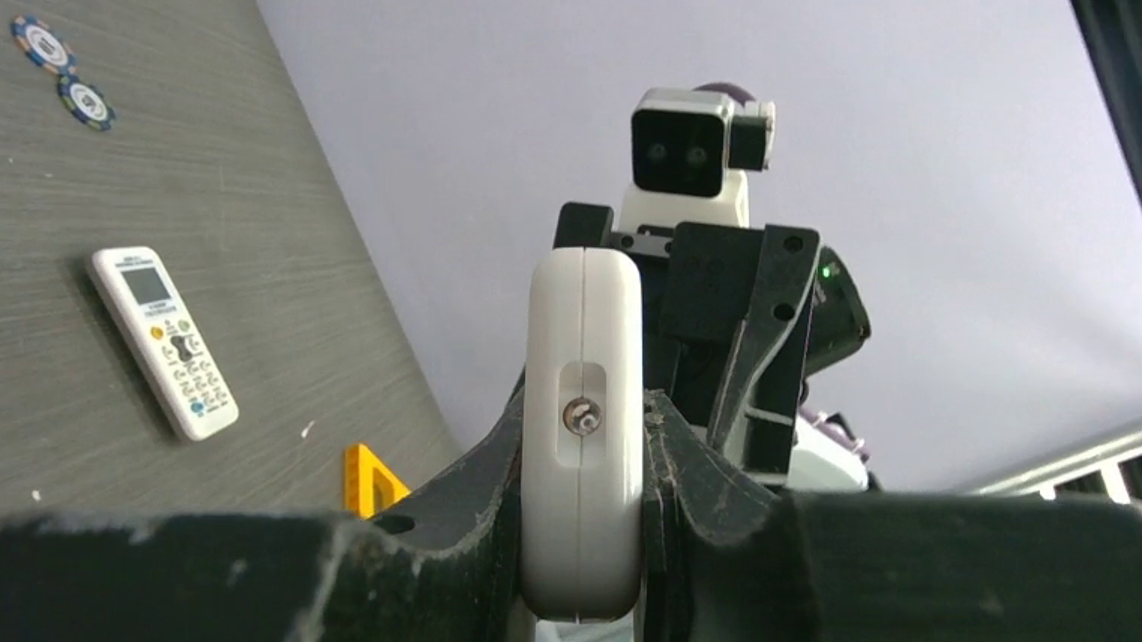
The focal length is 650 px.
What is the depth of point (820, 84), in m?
0.813
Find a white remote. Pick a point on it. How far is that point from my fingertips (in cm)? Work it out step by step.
Where the fingertips would meet: at (593, 399), depth ≈ 14.9 cm
White remote: at (137, 288), depth ≈ 40.5 cm
Ahead = object depth − fingertip depth = 40.5 − 14.9 = 25.6 cm
Right of the fingertips ≈ -29.4 cm
Down from the fingertips ≈ -3.8 cm
Straight-line distance = √(ahead² + right² + down²) = √(25.6² + (-29.4)² + (-3.8)²) = 39.2 cm
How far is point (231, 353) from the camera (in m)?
0.500
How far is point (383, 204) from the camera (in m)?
0.848
